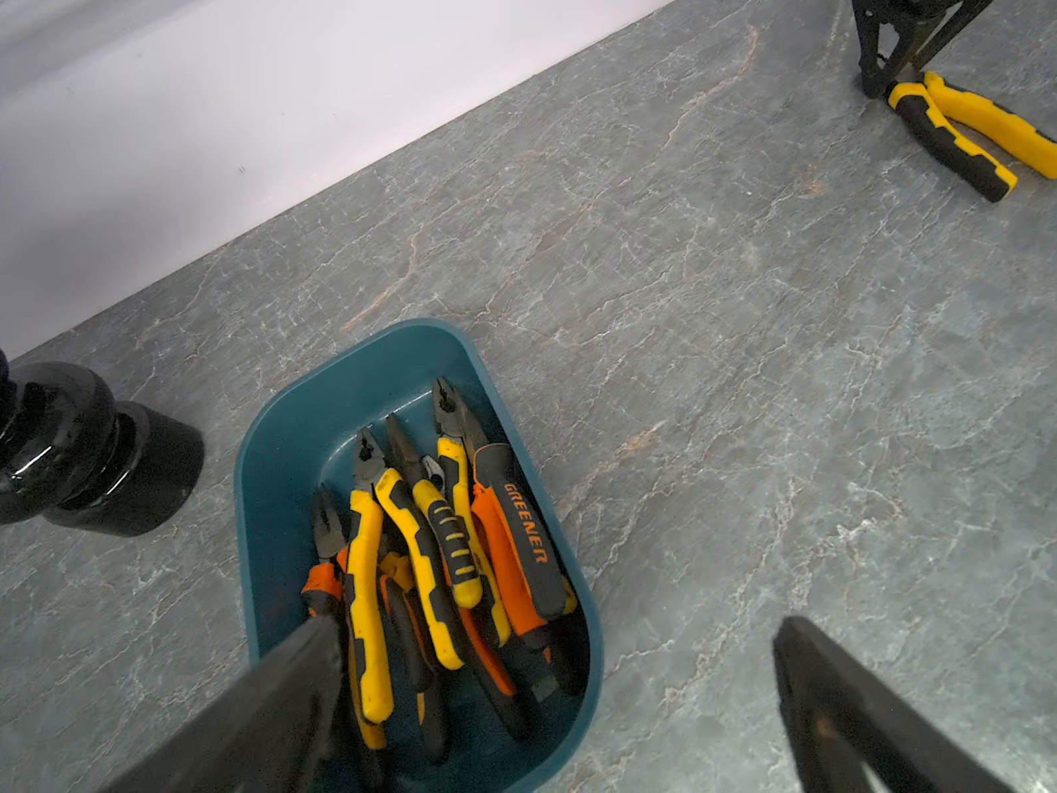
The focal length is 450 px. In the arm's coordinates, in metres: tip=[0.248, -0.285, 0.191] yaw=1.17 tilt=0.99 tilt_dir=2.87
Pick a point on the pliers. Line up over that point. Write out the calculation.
Pliers: at (417, 550)
Spot straight below the gripper: (596, 648)
Gap right in the image ≈ -0.094 m
Gap up in the image ≈ 0.044 m
Image right, in the arm's axes = (cos(yaw), sin(yaw)) = (cos(1.17), sin(1.17)) = (0.390, 0.921)
Image up, in the arm's axes = (-sin(yaw), cos(yaw)) = (-0.921, 0.390)
Move = gap right × image right + gap up × image up = -0.094 × (0.390, 0.921) + 0.044 × (-0.921, 0.390) = (-0.077, -0.069) m
Goal = tip + move = (0.248, -0.285) + (-0.077, -0.069) = (0.171, -0.354) m
Distance to move = √((-0.077)² + (-0.069)²) = 0.103 m
Lined up before the move (within 0.02 m)? 0.103 ≥ 0.02, so no
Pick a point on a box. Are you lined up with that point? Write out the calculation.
Box: at (291, 480)
Spot straight below the gripper: (596, 648)
Gap right in the image ≈ -0.205 m
Gap up in the image ≈ 0.095 m
Image right, in the arm's axes = (cos(yaw), sin(yaw)) = (cos(1.17), sin(1.17)) = (0.390, 0.921)
Image up, in the arm's axes = (-sin(yaw), cos(yaw)) = (-0.921, 0.390)
Move = gap right × image right + gap up × image up = -0.205 × (0.390, 0.921) + 0.095 × (-0.921, 0.390) = (-0.167, -0.152) m
Goal = tip + move = (0.248, -0.285) + (-0.167, -0.152) = (0.081, -0.437) m
Distance to move = √((-0.167)² + (-0.152)²) = 0.226 m
Lined up (within 0.02 m)? 0.226 ≥ 0.02, so no
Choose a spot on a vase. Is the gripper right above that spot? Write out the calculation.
Vase: at (65, 460)
Spot straight below the gripper: (596, 648)
Gap right in the image ≈ -0.330 m
Gap up in the image ≈ 0.099 m
Image right, in the arm's axes = (cos(yaw), sin(yaw)) = (cos(1.17), sin(1.17)) = (0.390, 0.921)
Image up, in the arm's axes = (-sin(yaw), cos(yaw)) = (-0.921, 0.390)
Move = gap right × image right + gap up × image up = -0.330 × (0.390, 0.921) + 0.099 × (-0.921, 0.390) = (-0.220, -0.265) m
Goal = tip + move = (0.248, -0.285) + (-0.220, -0.265) = (0.028, -0.550) m
Distance to move = √((-0.220)² + (-0.265)²) = 0.344 m
Lined up (within 0.02 m)? 0.344 ≥ 0.02, so no
